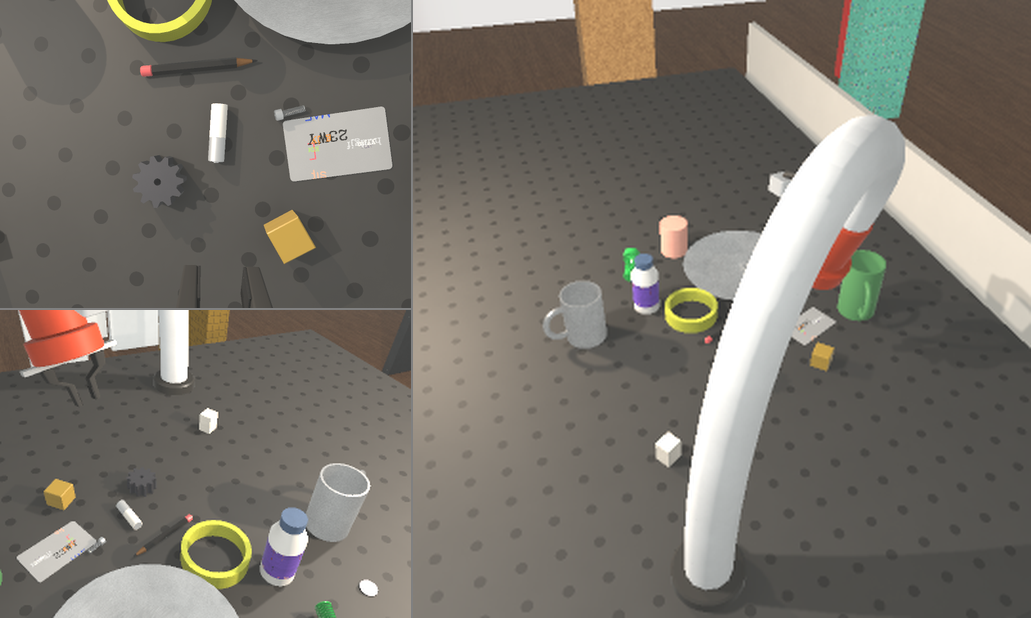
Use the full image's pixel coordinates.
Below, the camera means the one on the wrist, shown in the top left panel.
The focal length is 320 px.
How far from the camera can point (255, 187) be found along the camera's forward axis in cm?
29.1

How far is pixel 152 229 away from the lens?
0.301 m

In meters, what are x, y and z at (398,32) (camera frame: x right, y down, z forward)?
(0.163, -0.102, 0.275)

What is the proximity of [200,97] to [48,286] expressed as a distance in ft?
0.763

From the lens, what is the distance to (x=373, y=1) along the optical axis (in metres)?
0.267

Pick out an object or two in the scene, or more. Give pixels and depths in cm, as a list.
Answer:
- pencil (194, 66): 28.3 cm
- bolt (288, 112): 27.9 cm
- card (337, 144): 28.2 cm
- battery (218, 132): 27.8 cm
- gear (152, 181): 27.7 cm
- block (289, 236): 26.1 cm

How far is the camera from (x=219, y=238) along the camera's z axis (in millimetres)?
295

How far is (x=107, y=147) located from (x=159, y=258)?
11.4 cm

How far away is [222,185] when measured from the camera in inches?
11.55

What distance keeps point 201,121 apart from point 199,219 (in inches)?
3.52

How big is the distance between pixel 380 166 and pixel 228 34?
175 mm

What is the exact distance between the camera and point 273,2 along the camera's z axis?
0.271 meters

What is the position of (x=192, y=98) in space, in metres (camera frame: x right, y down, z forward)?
(-0.011, -0.050, 0.293)

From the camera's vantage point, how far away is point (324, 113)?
0.283 meters

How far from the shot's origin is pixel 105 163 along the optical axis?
302 mm
